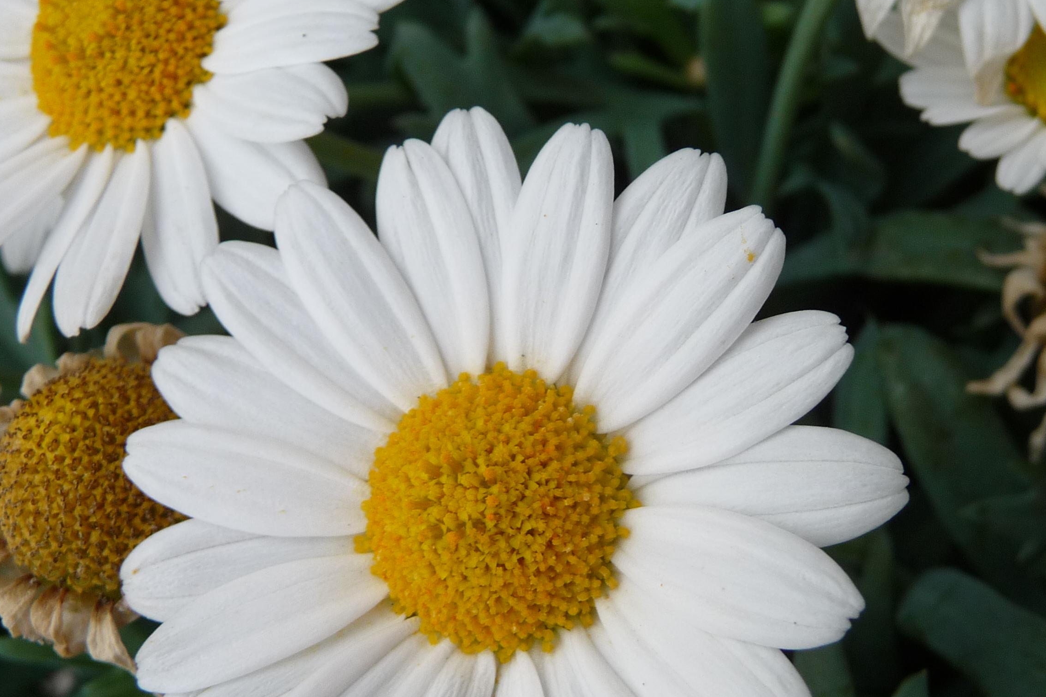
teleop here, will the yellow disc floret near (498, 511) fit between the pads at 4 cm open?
Yep

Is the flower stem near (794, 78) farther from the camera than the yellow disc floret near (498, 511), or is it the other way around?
flower stem

